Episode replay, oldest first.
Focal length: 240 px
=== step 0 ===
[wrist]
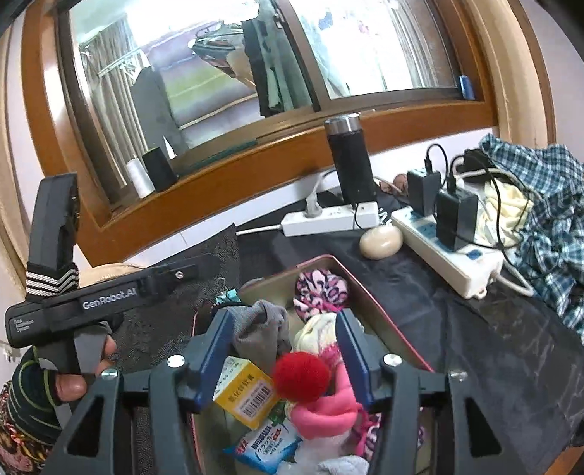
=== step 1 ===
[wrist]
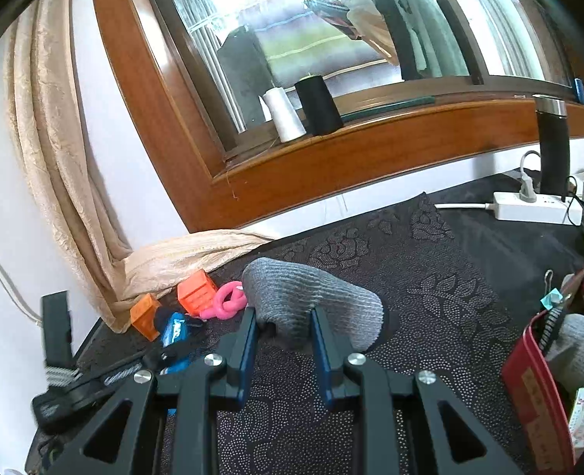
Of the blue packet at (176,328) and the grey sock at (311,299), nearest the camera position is the grey sock.
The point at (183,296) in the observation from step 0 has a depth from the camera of 0.391 metres.
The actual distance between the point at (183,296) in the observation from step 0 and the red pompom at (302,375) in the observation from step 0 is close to 0.319 metres.
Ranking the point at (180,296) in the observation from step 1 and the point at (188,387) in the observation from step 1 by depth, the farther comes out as the point at (180,296) in the observation from step 1.
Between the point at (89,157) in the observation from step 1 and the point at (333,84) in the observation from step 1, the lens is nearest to the point at (89,157) in the observation from step 1.
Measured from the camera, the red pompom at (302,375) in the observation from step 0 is 0.148 metres away.
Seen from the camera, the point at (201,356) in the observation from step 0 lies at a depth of 0.080 metres.
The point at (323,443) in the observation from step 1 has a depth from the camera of 0.134 metres.
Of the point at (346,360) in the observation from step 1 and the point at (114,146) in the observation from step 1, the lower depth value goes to the point at (346,360) in the observation from step 1.
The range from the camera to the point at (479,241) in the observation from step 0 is 0.232 metres.
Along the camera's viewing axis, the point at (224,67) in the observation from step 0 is 0.889 metres out.
